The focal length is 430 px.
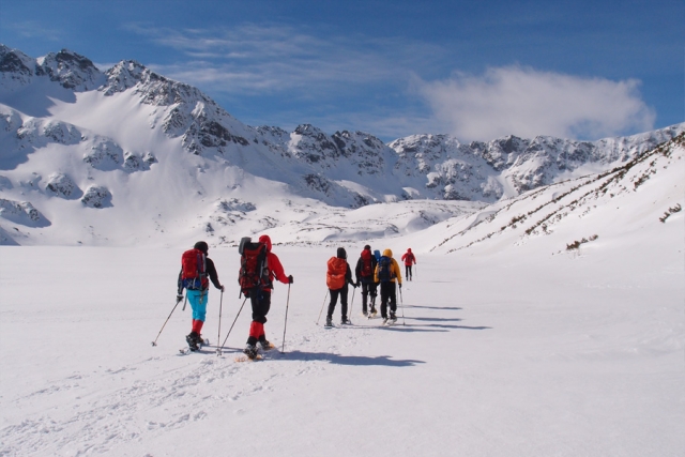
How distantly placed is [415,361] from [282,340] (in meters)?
3.06

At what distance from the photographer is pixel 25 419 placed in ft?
15.9

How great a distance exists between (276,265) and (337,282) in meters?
3.25

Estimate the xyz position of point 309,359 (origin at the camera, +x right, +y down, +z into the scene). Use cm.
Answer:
(-56, 226, 750)

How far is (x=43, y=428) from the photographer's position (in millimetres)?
4625

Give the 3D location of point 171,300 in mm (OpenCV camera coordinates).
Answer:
(-5977, 2511, 15172)

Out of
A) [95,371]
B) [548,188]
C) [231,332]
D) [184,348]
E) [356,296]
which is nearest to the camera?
[95,371]

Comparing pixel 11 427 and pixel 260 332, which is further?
pixel 260 332

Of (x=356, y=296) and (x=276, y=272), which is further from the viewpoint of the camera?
(x=356, y=296)

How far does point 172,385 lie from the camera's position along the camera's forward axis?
19.6 feet

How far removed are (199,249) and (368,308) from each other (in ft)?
23.5

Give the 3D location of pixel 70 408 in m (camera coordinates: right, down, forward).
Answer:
(-3.25, 2.15, 5.18)

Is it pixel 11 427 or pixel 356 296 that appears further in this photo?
pixel 356 296

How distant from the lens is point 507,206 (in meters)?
61.1

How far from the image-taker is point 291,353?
7.92m

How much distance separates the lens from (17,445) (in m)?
4.27

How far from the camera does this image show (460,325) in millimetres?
10969

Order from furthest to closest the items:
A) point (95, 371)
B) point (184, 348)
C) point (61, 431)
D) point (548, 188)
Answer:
point (548, 188) > point (184, 348) > point (95, 371) > point (61, 431)

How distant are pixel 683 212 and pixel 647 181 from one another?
27.0 feet

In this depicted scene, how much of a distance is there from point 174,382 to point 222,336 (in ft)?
11.5

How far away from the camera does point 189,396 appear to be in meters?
5.59

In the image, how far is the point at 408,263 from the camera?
23.5 metres

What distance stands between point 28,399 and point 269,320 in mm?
6272
